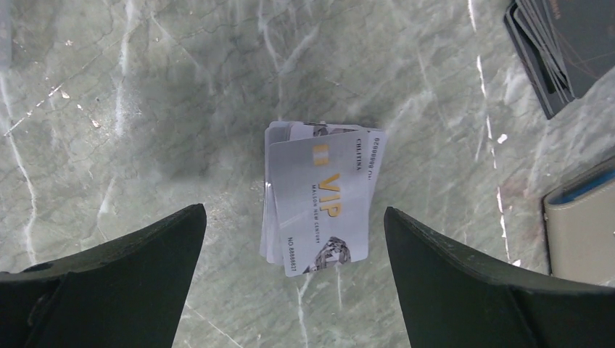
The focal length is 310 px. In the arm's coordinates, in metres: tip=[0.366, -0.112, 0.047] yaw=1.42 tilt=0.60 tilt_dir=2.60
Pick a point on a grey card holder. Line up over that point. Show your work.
Grey card holder: at (579, 204)
Where the gripper would land: (285, 194)
Offset right in the image ~ 0.218 m
Offset up in the image ~ -0.028 m
Image right, in the arm's axes = (cos(yaw), sin(yaw)) = (cos(1.42), sin(1.42)) = (0.150, 0.989)
Image up, in the arm's axes = (-sin(yaw), cos(yaw)) = (-0.989, 0.150)
Move = offset right * image right + offset up * image up = 0.218 * (0.150, 0.989) + (-0.028) * (-0.989, 0.150) = (0.060, 0.211) m
New position = tip + move = (0.366, -0.112) + (0.060, 0.211) = (0.426, 0.099) m
Distance to move = sqrt(0.060**2 + 0.211**2) = 0.219 m
Lined up already (within 0.02 m)? 0.219 >= 0.02, so no
